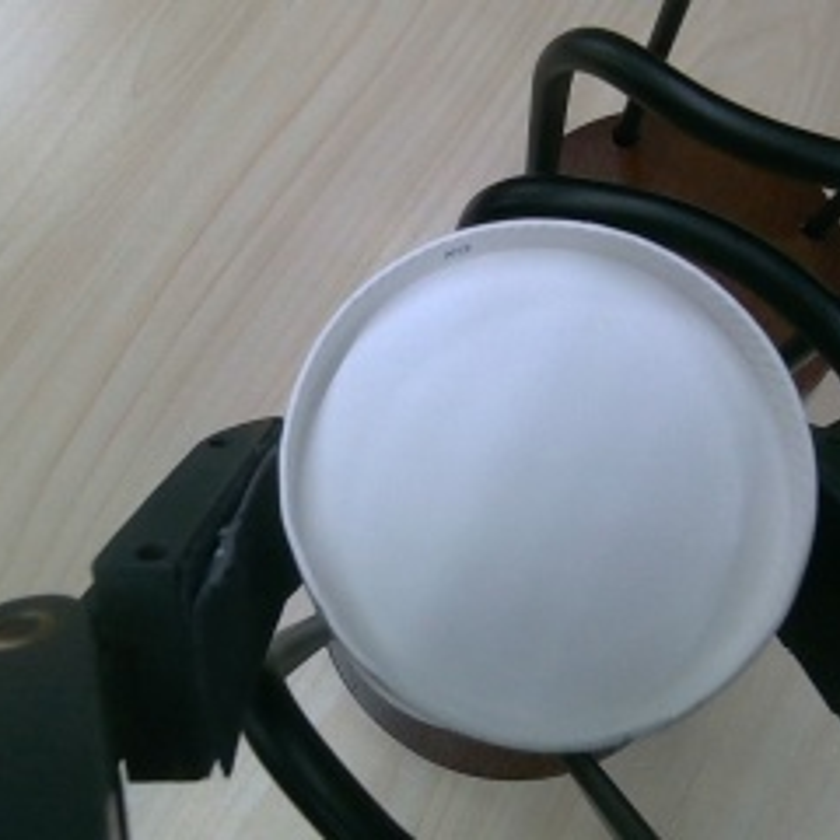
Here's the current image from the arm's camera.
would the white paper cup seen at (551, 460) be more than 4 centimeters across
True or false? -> true
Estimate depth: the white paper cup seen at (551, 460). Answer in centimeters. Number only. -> 7.5
